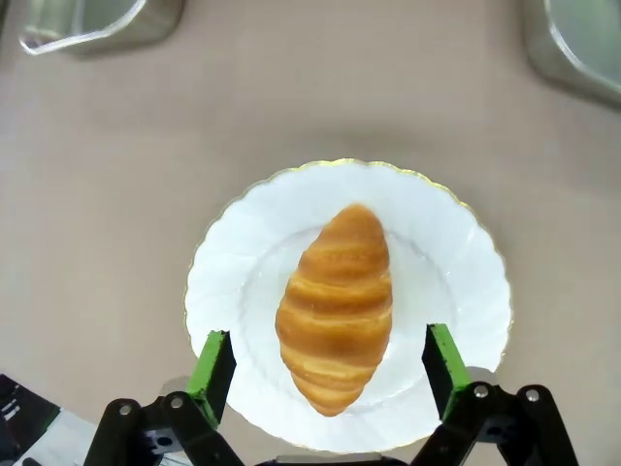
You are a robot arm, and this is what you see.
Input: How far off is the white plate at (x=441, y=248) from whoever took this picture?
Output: About 20.0cm.
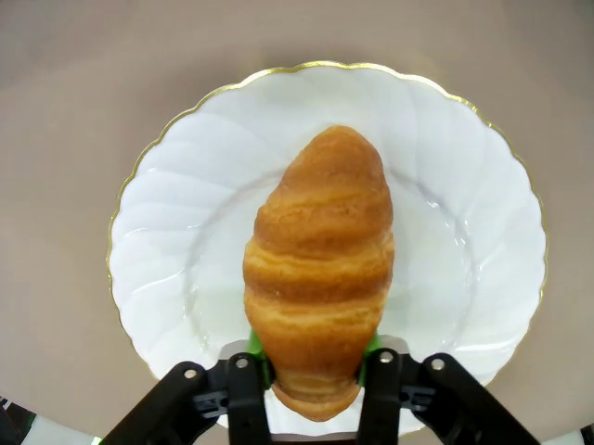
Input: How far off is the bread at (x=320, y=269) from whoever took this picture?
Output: About 10.7cm.
